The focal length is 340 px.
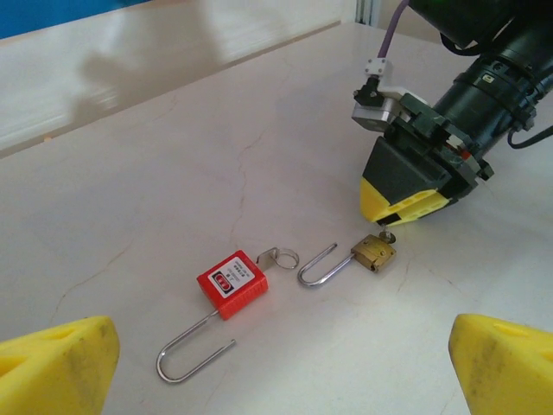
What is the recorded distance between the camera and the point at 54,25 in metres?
0.452

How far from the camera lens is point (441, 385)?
0.225 metres

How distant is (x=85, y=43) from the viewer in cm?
48.3

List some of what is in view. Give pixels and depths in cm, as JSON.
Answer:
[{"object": "pale tabletop", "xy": [155, 156], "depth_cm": 44.1}, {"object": "small brass padlock", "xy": [372, 252], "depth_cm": 29.3}, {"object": "small red padlock", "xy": [232, 284], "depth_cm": 27.0}]

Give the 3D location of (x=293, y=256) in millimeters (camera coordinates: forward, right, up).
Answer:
(309, 15, -45)

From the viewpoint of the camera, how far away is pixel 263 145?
0.438 meters

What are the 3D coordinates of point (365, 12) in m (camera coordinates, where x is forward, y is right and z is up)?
(0.774, 0.204, 0.447)

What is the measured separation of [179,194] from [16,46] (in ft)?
1.001

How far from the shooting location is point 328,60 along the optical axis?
60.8 cm

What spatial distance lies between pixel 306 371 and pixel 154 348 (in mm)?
117

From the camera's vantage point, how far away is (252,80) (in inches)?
22.60

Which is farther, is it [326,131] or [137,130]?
[137,130]

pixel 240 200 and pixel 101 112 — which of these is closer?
pixel 240 200

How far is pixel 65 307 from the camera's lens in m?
0.290

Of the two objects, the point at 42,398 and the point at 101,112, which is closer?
the point at 42,398

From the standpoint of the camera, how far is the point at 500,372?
7.4 cm

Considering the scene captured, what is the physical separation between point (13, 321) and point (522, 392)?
1.160ft

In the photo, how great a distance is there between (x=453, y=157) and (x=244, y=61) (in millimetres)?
512
